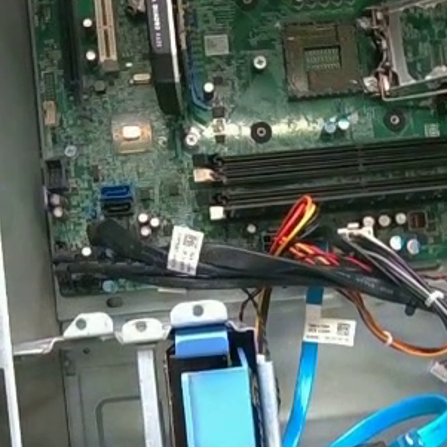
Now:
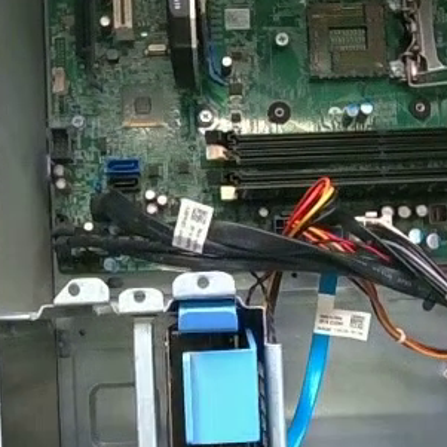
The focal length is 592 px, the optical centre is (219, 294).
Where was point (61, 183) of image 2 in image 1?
[58, 211]
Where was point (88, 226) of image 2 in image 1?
[86, 251]
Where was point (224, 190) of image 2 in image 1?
[213, 211]
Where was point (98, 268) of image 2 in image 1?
[98, 289]
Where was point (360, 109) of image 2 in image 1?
[337, 124]
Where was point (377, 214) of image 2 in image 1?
[359, 225]
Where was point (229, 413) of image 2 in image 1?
[226, 426]
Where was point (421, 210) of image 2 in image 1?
[400, 218]
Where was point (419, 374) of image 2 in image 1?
[408, 372]
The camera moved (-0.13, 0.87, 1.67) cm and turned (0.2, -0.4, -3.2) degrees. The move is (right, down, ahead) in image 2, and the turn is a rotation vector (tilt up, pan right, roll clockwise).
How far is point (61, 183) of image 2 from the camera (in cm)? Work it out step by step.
Match in image 1: (58, 211)
Lens distortion: small
With the camera's turn undone = (58, 211) rotated by (-0.2, 0.4, 3.2) degrees = (67, 205)
Parallax in y = 205 - 183 = 22 px
Pixels from centre = 205 - 294 = -89 px
Depth = (focal length * move down - pixels from centre * move ahead) / parallax = (592 * 0.87 - (-89) * 1.67) / 22 = (515.04 - (-148.63)) / 22 = 663.67 / 22 = 30.2 cm
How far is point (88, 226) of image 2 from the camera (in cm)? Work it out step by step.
Match in image 1: (86, 251)
Lens distortion: small
With the camera's turn undone = (86, 251) rotated by (-0.2, 0.4, 3.2) degrees = (93, 246)
Parallax in y = 246 - 226 = 20 px
Pixels from centre = 246 - 294 = -48 px
Depth = (focal length * move down - pixels from centre * move ahead) / parallax = (592 * 0.87 - (-48) * 1.67) / 20 = (515.04 - (-80.16)) / 20 = 595.2 / 20 = 29.8 cm
